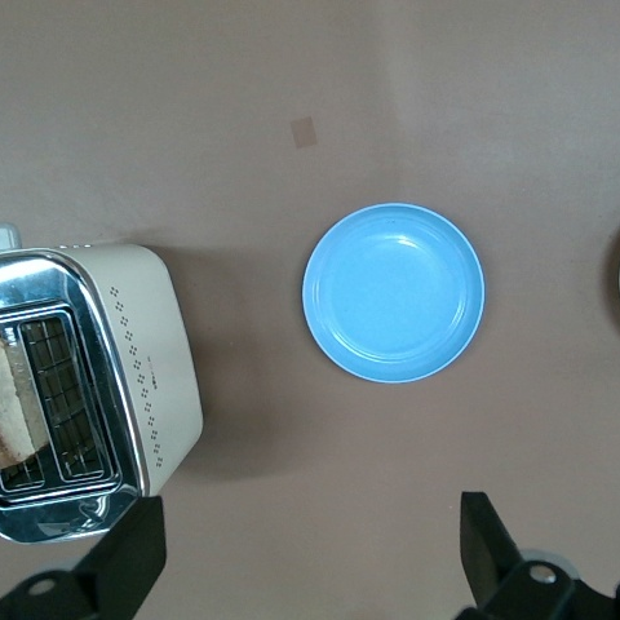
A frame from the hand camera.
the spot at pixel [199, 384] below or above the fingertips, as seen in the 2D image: Above.
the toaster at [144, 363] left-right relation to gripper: Left.
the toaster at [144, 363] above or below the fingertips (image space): Above.
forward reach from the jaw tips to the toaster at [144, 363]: 0.286 meters.
